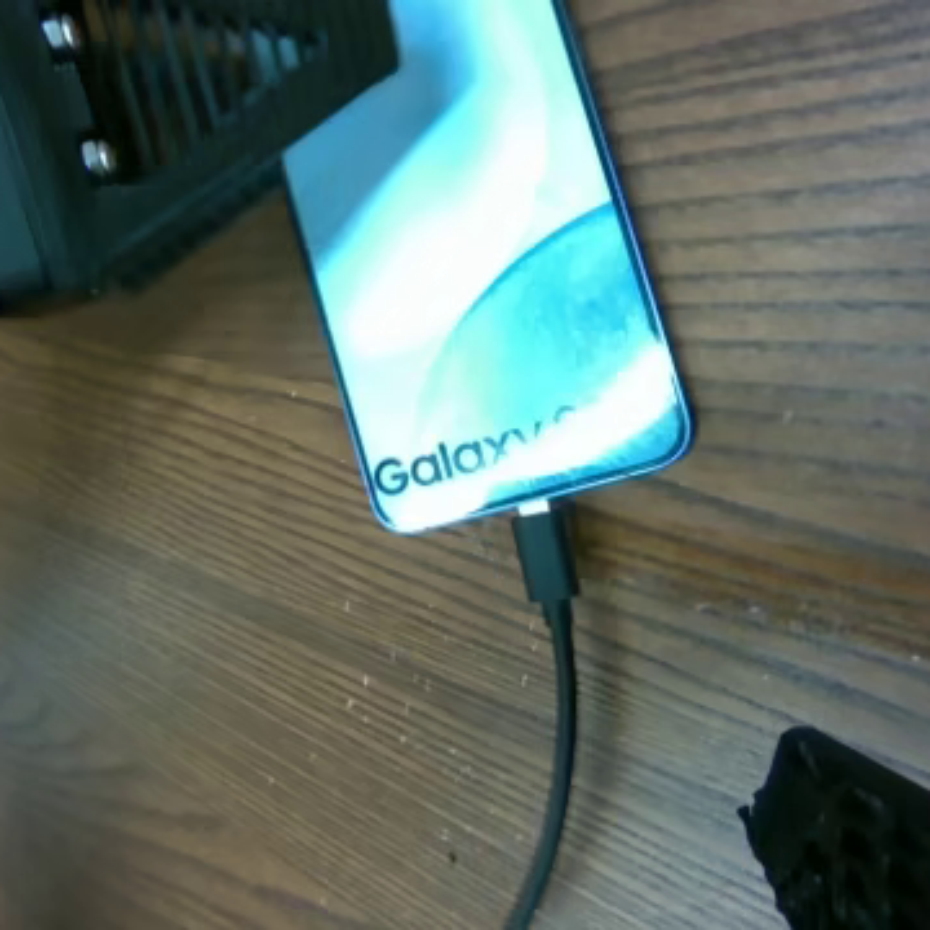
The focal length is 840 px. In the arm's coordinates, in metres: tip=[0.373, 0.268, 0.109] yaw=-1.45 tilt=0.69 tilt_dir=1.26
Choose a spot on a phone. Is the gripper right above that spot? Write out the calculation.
Phone: at (492, 321)
Where the gripper would land: (677, 555)
Error right in the picture ≈ -0.043 m
Error up in the picture ≈ 0.051 m
Picture right, in the arm's axes = (cos(yaw), sin(yaw)) = (cos(-1.45), sin(-1.45)) = (0.121, -0.993)
Picture up, in the arm's axes = (-sin(yaw), cos(yaw)) = (0.993, 0.121)
Move = error right × picture right + error up × picture up = -0.043 × (0.121, -0.993) + 0.051 × (0.993, 0.121) = (0.045, 0.049) m
New position = tip + move = (0.373, 0.268) + (0.045, 0.049) = (0.418, 0.317) m
Distance to move = √(0.045² + 0.049²) = 0.067 m
Lined up (within 0.02 m)? 0.067 ≥ 0.02, so no
